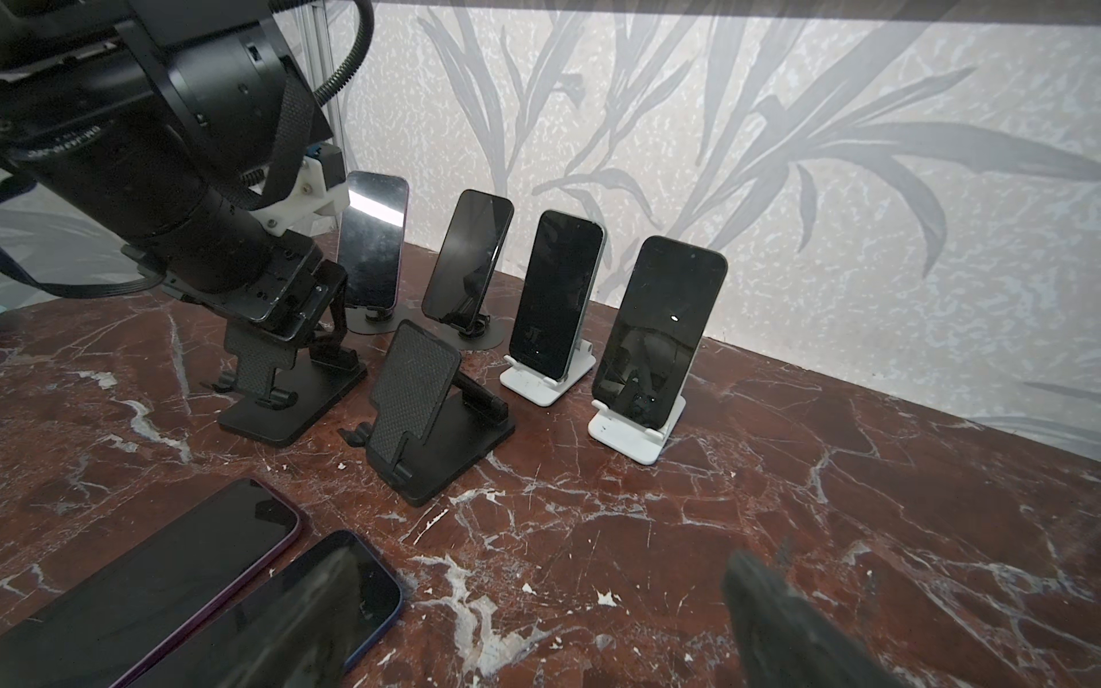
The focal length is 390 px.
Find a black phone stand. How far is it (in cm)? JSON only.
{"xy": [453, 426], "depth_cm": 35.1}
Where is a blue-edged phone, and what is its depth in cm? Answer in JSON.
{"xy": [380, 591], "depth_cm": 22.9}
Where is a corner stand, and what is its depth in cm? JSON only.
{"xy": [525, 380], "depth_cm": 41.2}
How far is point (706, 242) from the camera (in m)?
0.544
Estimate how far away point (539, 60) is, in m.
0.555
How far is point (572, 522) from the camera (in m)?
0.290
